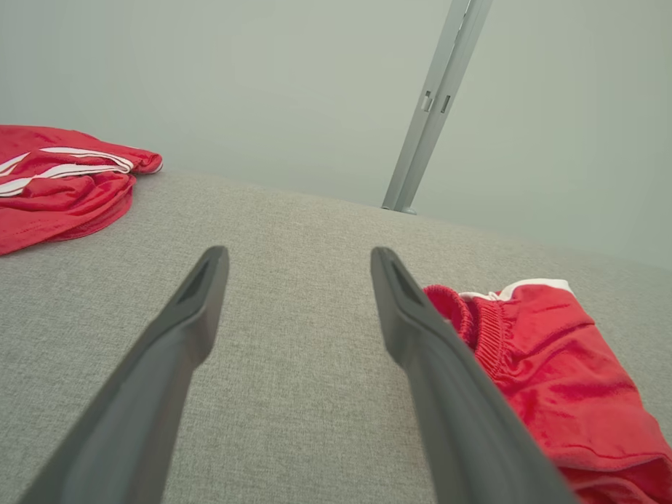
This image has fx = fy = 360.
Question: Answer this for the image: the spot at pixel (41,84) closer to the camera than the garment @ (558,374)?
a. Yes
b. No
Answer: b. No

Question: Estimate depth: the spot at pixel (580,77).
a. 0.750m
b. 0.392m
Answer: a. 0.750m

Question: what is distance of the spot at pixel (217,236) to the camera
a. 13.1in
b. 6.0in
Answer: a. 13.1in

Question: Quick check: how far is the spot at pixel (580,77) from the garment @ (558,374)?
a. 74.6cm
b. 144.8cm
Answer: a. 74.6cm

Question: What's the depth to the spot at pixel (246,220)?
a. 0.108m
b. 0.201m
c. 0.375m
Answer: c. 0.375m

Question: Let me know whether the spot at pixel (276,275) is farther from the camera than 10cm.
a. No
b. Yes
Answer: b. Yes

